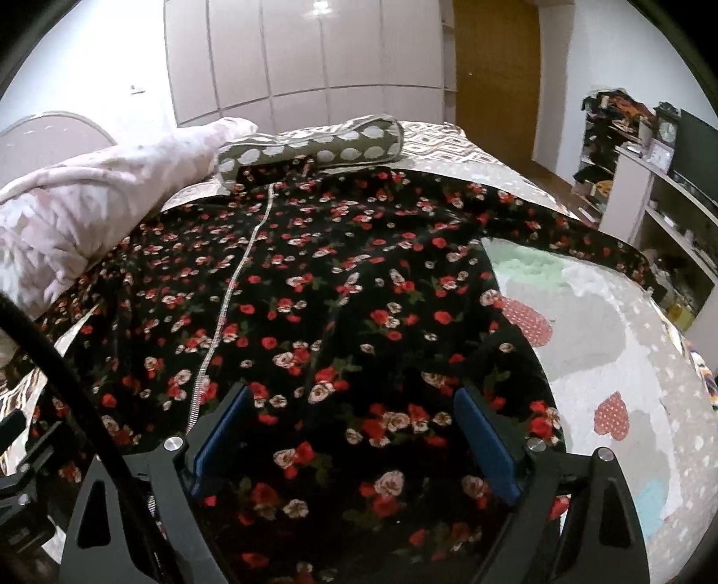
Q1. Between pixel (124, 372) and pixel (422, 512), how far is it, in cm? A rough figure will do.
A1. About 24 centimetres, straight-line.

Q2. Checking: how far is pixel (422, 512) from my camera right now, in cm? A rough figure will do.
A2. It's 11 centimetres away.

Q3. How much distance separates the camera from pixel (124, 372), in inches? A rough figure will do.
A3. It's about 7 inches away.

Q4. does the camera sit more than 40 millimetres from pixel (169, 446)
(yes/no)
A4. Yes

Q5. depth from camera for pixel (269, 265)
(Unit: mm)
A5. Approximately 282 millimetres.

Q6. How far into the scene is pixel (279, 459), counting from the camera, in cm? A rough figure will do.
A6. Approximately 13 centimetres.

